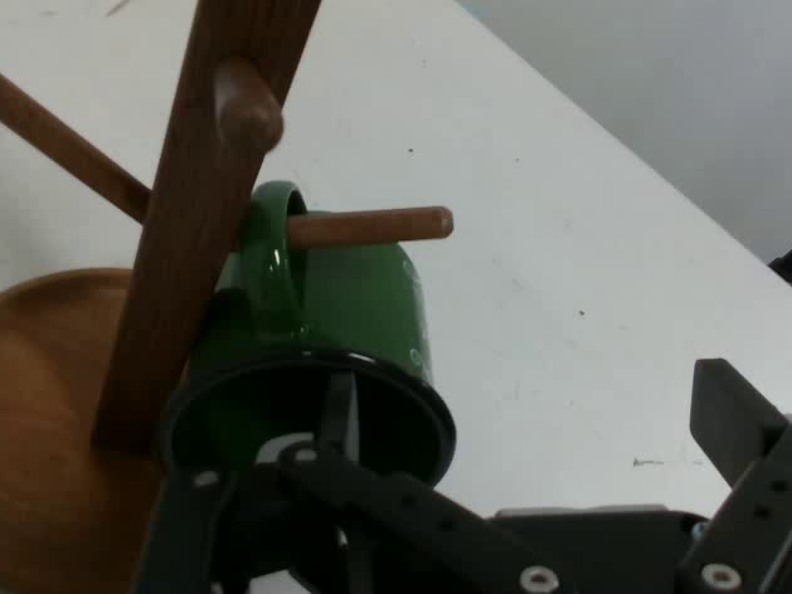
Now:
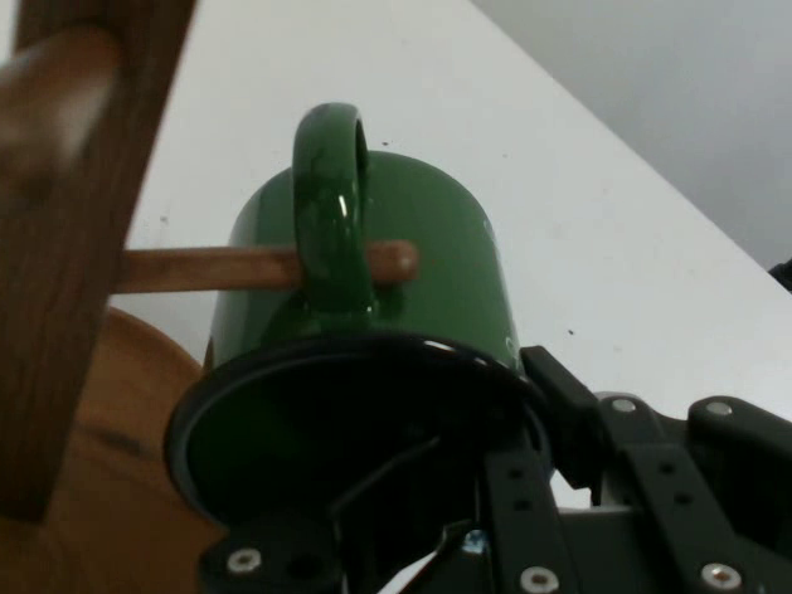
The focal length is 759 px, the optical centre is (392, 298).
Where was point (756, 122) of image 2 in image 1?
[757, 127]
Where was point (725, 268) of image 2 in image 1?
[726, 258]
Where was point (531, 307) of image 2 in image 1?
[548, 290]
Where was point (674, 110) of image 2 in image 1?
[679, 116]
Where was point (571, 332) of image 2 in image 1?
[583, 312]
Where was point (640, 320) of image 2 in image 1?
[646, 302]
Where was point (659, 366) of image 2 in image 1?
[663, 342]
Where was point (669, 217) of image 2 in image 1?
[673, 212]
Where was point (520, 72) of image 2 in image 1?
[534, 83]
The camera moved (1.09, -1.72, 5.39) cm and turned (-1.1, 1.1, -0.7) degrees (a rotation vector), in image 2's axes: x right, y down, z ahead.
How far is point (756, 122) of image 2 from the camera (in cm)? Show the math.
Same point in image 1: (757, 127)
Lens distortion: small
Corrected for the turn = (757, 127) rotated by (1.1, -1.1, 0.7) degrees = (743, 118)
Parallax in x = 743 - 756 = -13 px
Pixels from centre = 743 - 392 = 351 px
Depth = (focal length * move right - pixels from centre * move ahead) / parallax = (759 * 1.09 - 351 * 5.39) / (-13) = (827.31 - 1891.89) / (-13) = -1064.58 / (-13) = 81.9 cm
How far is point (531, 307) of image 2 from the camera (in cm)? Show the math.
Same point in image 1: (548, 290)
Lens distortion: small
Corrected for the turn = (548, 290) rotated by (1.1, -1.1, 0.7) degrees = (533, 277)
Parallax in y = 277 - 307 = -30 px
Pixels from centre = 277 - 298 = -21 px
Depth = (focal length * move down - pixels from centre * move ahead) / parallax = (759 * (-1.72) - (-21) * 5.39) / (-30) = (-1305.48 - (-113.19)) / (-30) = -1192.29 / (-30) = 39.7 cm
